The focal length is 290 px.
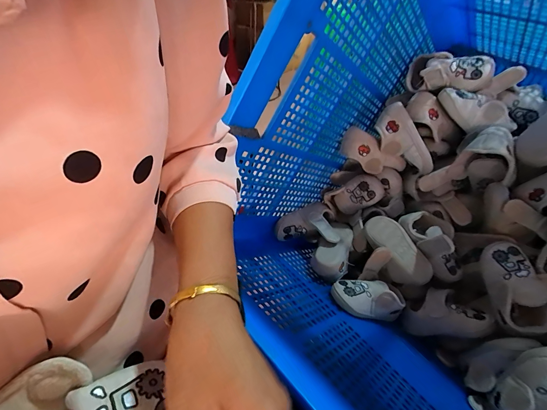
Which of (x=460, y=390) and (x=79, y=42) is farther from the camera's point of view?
(x=460, y=390)

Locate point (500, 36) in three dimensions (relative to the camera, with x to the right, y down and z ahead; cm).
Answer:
(47.6, -35.4, 60.0)

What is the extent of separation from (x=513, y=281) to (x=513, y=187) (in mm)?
177

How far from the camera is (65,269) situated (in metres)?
0.17

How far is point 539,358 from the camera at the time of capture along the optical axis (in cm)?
40.0

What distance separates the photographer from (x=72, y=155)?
14.9 centimetres

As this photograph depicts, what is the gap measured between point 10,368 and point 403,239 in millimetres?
559

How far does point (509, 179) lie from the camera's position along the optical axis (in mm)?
523

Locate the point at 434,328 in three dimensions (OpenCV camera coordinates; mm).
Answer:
(298, 229, 531)

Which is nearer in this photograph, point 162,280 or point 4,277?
point 4,277

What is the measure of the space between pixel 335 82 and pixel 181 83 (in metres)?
0.35

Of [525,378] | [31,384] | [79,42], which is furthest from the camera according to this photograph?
[525,378]

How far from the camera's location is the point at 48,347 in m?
0.20

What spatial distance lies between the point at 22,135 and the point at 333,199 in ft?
1.93

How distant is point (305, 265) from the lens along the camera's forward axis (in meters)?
0.62

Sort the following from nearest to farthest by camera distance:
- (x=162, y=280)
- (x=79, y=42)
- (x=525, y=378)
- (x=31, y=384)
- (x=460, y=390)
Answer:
(x=79, y=42) → (x=31, y=384) → (x=162, y=280) → (x=525, y=378) → (x=460, y=390)

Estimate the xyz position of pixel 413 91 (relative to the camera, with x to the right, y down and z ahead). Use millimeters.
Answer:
(281, -227, 572)

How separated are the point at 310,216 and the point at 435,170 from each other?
0.870 ft

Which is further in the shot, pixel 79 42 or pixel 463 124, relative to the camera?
pixel 463 124

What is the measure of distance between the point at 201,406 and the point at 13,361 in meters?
0.14

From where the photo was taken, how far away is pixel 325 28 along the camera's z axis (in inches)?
16.02

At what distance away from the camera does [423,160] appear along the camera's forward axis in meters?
0.54

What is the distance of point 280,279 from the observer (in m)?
0.53
